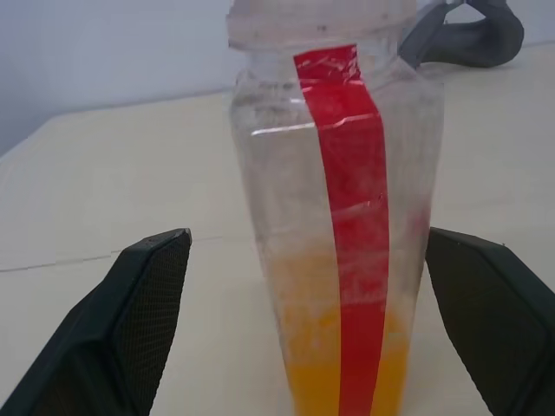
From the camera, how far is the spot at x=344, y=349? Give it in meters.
0.095 m.
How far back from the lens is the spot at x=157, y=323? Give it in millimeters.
73 mm.
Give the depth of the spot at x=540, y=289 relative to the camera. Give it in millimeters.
63 mm.
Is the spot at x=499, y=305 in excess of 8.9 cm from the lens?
No.
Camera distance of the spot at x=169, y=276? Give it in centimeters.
8.2 cm.
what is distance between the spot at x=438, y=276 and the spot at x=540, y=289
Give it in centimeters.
2.5 cm.
